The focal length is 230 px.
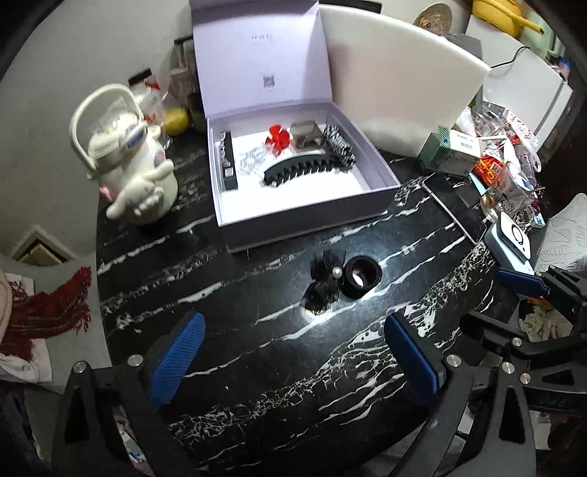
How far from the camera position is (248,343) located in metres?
0.223

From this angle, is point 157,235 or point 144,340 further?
point 157,235

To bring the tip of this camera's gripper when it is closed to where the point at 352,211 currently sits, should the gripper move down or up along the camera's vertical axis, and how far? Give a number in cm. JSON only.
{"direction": "up", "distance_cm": 8.1}

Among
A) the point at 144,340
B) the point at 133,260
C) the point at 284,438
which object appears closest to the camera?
the point at 284,438

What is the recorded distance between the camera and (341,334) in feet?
0.755

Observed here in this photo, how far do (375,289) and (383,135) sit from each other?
0.275m

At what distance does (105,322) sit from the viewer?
0.704ft

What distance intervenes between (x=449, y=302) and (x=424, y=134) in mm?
287

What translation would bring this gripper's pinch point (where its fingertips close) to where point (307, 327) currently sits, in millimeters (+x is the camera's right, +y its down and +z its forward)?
(16, 51, 102)

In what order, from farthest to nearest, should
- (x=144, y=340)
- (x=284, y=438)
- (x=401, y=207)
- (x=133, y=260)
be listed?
(x=401, y=207) → (x=133, y=260) → (x=144, y=340) → (x=284, y=438)

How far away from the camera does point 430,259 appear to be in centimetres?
27.3

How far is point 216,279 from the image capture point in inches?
9.95

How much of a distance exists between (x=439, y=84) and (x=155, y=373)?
0.436 m

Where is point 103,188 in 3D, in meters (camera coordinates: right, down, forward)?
(-0.222, -0.070, 0.187)

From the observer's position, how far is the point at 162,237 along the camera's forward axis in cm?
27.4

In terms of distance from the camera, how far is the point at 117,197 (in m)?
0.195

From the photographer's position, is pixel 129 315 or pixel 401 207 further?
pixel 401 207

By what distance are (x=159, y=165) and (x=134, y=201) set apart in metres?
0.051

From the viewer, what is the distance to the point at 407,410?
187 millimetres

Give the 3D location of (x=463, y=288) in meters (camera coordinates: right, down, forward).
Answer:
(0.248, 0.058, 0.255)

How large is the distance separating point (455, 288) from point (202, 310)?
33.3 centimetres

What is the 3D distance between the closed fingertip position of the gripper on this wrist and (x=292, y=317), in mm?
114

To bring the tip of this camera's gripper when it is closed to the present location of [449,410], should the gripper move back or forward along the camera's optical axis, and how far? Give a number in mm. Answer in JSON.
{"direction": "back", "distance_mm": 89}

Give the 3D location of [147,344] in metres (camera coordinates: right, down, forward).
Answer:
(-0.174, 0.115, 0.211)

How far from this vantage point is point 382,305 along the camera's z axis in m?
0.245

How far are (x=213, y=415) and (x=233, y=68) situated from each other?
477 millimetres
